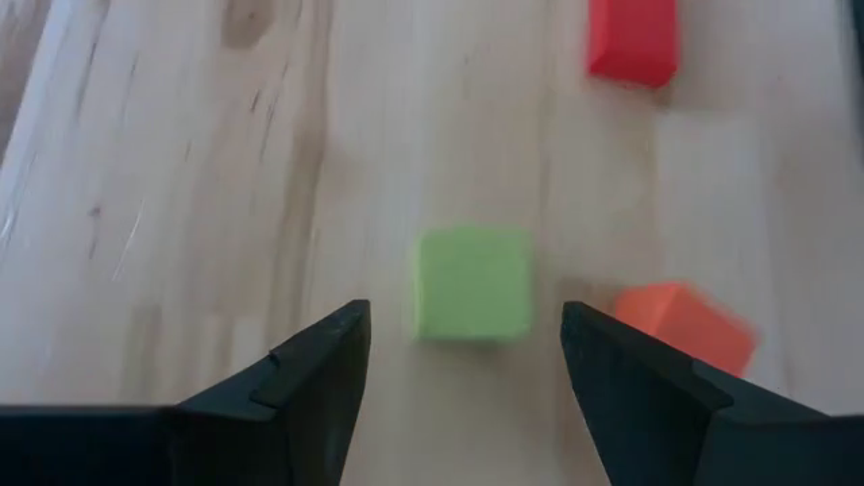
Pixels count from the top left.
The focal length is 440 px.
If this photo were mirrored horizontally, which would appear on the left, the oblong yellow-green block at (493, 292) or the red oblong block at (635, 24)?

The red oblong block

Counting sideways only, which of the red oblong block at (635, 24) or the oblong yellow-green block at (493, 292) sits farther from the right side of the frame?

The oblong yellow-green block

